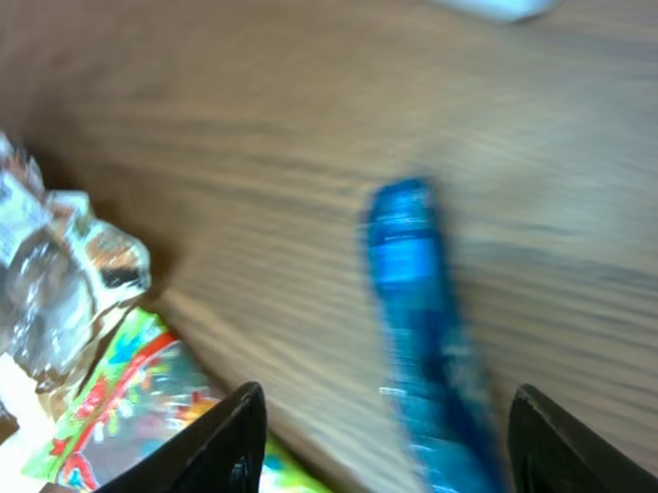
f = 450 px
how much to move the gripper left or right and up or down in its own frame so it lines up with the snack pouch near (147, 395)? 13.9 centimeters to the left, 11.5 centimeters down
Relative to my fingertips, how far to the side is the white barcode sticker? 23.1 centimeters to the left
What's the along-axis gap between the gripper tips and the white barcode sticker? About 17.9 centimeters
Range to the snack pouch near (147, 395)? About 25.7 centimeters
